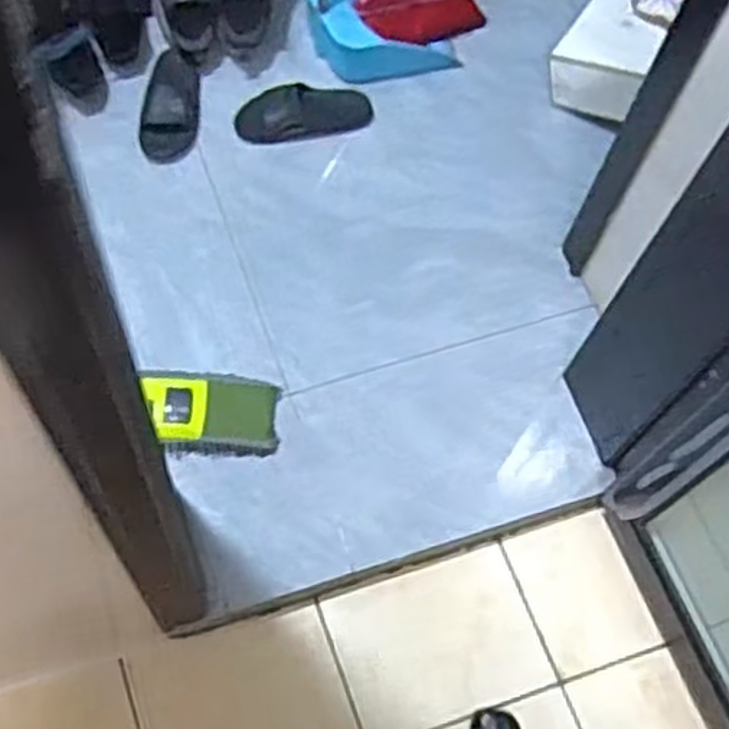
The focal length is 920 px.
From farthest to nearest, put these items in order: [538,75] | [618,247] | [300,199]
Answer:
[538,75] → [300,199] → [618,247]

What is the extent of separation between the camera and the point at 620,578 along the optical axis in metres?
1.421

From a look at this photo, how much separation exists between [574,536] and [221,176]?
33.91 inches

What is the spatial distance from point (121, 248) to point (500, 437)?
71.6 cm

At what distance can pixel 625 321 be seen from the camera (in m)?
1.370

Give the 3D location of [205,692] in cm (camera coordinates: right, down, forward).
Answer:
(-23.5, 48.6, 131.1)

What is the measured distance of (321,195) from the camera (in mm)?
1670

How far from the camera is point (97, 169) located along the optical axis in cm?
162.7

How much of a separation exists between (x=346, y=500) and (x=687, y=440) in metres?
0.505

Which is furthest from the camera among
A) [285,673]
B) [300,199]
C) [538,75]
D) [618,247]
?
[538,75]

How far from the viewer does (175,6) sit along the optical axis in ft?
5.450

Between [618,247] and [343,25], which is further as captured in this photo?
[343,25]

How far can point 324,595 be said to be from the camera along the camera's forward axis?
4.562 ft

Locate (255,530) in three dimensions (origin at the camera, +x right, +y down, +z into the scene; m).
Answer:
(-0.168, 0.258, 1.390)

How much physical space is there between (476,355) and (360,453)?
26.3 cm

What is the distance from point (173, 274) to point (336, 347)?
0.311 meters

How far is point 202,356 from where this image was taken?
1490mm

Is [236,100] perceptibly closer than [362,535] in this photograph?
No

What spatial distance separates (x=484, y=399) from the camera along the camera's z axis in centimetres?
153.1

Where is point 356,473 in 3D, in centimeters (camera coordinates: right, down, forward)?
(-1.4, 17.4, 143.9)

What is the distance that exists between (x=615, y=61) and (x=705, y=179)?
27.30 inches

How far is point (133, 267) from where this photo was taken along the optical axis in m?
1.560

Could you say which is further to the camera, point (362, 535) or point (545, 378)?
point (545, 378)
